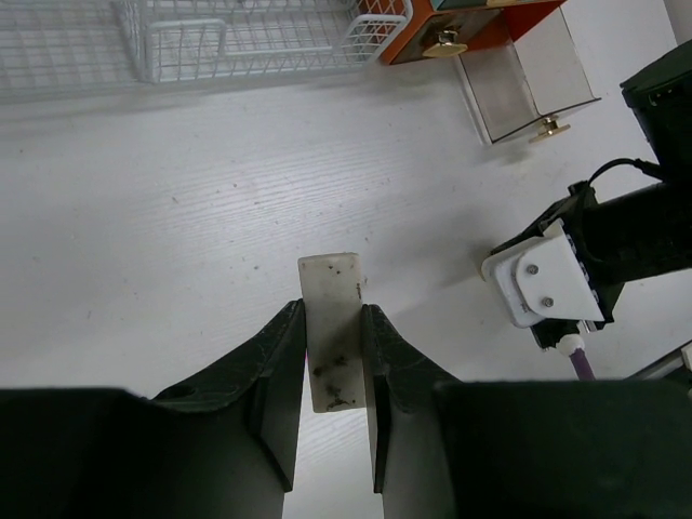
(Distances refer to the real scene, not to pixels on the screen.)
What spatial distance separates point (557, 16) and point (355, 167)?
25.2 centimetres

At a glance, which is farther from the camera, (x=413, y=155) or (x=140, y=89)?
(x=413, y=155)

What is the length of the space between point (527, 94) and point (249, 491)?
479 mm

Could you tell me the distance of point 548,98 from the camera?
0.46 meters

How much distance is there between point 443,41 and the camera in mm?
352

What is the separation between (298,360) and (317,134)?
0.825 feet

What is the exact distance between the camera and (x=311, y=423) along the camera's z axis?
0.31 m

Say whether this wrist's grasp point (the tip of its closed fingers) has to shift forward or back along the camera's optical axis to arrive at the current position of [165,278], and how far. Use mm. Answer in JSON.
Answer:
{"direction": "forward", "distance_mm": 134}

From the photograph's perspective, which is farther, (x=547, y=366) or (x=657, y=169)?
(x=547, y=366)

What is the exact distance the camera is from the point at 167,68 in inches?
11.91

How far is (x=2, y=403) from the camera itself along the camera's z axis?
0.109 ft

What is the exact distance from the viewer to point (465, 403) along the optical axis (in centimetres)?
3.3

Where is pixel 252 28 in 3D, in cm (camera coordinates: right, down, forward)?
(-7.6, -18.7, 33.1)

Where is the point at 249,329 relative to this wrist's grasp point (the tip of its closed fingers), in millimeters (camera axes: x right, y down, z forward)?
(-65, 29, 152)

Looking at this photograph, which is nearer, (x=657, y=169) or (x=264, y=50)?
(x=657, y=169)

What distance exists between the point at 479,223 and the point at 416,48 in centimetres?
16.4

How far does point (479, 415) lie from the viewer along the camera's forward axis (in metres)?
0.03

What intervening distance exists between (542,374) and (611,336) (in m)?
0.11

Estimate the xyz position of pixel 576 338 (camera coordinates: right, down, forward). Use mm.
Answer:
(124, 40, 229)

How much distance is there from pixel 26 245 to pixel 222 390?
0.831 feet

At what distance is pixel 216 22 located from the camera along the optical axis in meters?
0.26

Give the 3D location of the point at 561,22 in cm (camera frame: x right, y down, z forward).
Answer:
(20.3, -23.2, 39.9)

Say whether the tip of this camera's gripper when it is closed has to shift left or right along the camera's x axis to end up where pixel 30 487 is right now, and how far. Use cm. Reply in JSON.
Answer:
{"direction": "left", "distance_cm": 1.7}

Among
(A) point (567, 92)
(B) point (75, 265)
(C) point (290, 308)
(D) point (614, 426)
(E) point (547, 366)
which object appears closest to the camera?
(D) point (614, 426)

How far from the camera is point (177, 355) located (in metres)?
0.28

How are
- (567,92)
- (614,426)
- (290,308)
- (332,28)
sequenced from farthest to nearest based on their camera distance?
1. (567,92)
2. (332,28)
3. (290,308)
4. (614,426)

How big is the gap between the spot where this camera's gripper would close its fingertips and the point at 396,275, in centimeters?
20.9
